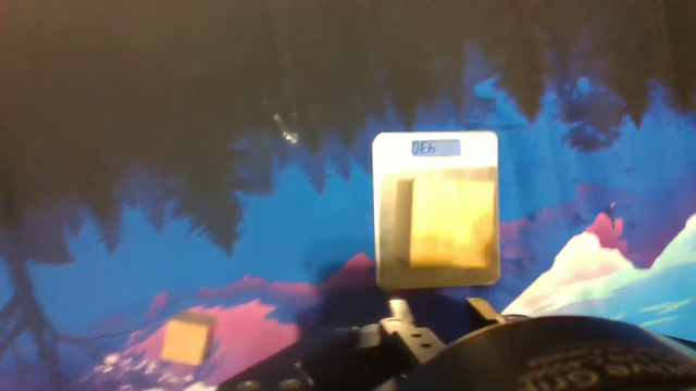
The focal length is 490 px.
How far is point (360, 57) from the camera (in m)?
0.411
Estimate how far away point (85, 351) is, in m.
0.390
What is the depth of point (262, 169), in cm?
40.3
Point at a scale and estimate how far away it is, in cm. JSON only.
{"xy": [433, 167], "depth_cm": 40.9}
